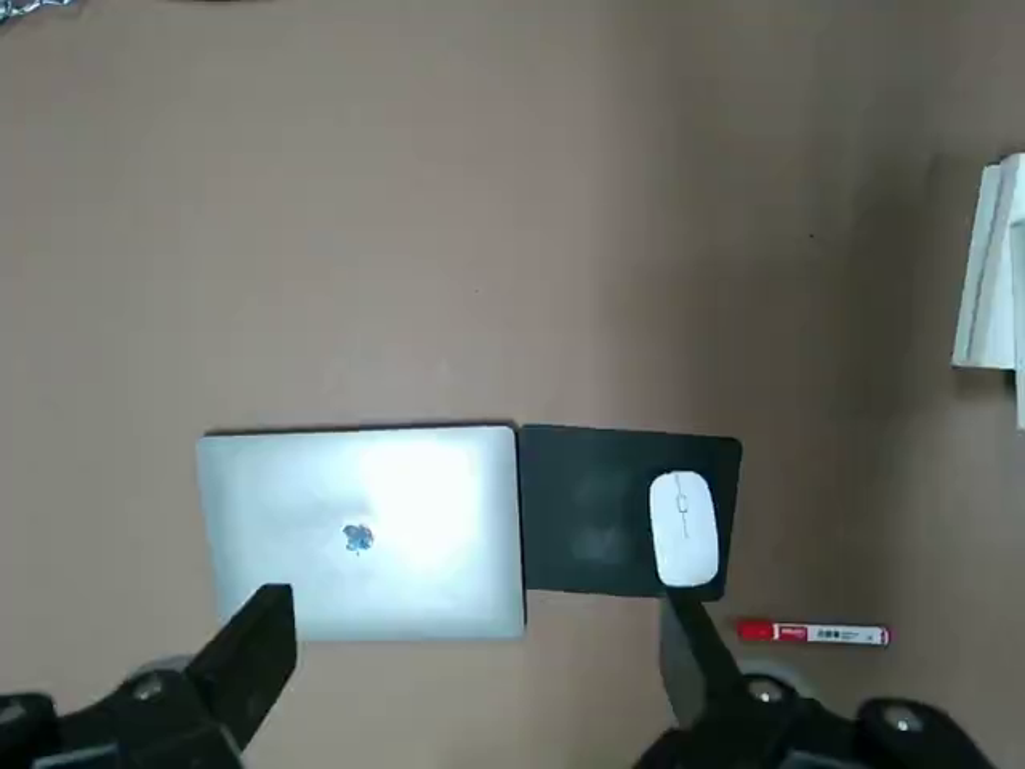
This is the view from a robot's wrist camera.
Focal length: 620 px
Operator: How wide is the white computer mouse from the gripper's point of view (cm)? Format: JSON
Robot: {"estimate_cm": 5.8}
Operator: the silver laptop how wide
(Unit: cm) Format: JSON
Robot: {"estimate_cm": 20.8}
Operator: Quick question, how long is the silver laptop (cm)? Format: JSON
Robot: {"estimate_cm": 30.3}
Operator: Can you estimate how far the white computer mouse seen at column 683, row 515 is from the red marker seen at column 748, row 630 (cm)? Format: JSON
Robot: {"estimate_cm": 14.3}
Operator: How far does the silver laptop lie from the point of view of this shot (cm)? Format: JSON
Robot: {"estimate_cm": 59.3}
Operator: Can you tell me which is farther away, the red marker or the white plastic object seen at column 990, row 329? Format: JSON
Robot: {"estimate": "red marker"}
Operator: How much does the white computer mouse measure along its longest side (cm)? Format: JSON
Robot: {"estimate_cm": 10.7}
